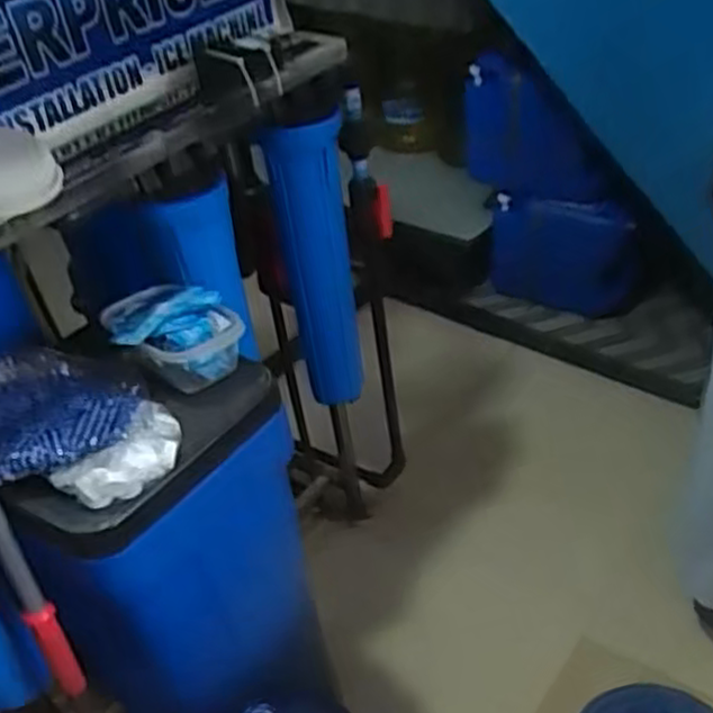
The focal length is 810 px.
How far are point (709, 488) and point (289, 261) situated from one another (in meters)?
0.849

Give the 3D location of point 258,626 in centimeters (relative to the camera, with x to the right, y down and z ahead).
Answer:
(-14.5, 41.1, 117.9)

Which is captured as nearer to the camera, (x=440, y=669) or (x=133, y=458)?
(x=133, y=458)

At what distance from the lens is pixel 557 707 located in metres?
1.479

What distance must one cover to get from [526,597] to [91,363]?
1.009m

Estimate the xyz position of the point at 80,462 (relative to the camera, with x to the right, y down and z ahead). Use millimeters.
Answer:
(-295, 124, 905)

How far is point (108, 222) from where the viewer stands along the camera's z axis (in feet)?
3.301

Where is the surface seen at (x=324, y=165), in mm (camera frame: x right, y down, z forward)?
(-38, -255, 1219)

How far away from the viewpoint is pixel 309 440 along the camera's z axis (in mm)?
1846

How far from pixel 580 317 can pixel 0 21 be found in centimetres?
176.6

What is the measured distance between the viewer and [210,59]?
1082 millimetres

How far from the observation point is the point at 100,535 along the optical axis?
879mm

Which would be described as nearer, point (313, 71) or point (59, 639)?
point (59, 639)

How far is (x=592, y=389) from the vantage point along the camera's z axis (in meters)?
2.064

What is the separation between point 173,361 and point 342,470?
0.898 m

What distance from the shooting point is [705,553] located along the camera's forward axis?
1426 mm

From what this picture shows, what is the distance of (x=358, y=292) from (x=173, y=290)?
1560 millimetres

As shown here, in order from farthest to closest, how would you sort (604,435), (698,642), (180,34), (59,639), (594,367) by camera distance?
(594,367)
(604,435)
(698,642)
(180,34)
(59,639)

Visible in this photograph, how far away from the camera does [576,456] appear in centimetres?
191.1

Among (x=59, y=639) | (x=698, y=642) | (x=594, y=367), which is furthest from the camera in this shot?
(x=594, y=367)

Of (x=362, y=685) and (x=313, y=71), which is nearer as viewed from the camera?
(x=313, y=71)

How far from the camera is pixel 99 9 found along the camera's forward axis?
1050 mm

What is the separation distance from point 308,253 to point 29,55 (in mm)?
530
